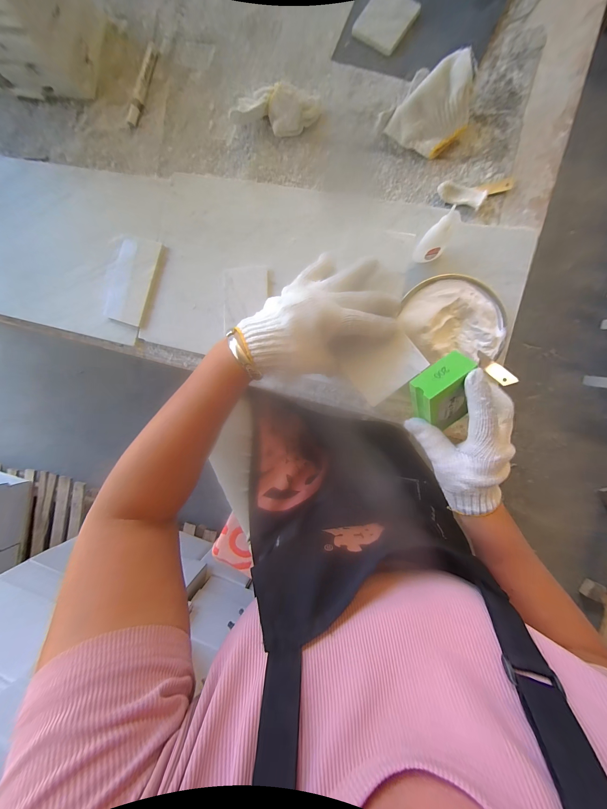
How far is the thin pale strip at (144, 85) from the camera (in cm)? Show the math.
Edge pixels: (153, 43), (129, 128)
Actual span ≈ 16.2 cm
Span in the image = √((153 − 129)² + (128 − 43)²) = 88 px
Focal length ≈ 260 px
Depth = focal length × actual span ÷ span in the image = 260 × 16.2 ÷ 88 = 47.9 cm
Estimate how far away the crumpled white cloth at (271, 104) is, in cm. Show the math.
Edge pixels: (239, 98), (313, 124)
Actual span ≈ 12.7 cm
Span in the image = √((313 − 239)² + (124 − 98)²) = 78 px
Depth = focal length × actual span ÷ span in the image = 260 × 12.7 ÷ 78 = 42.3 cm
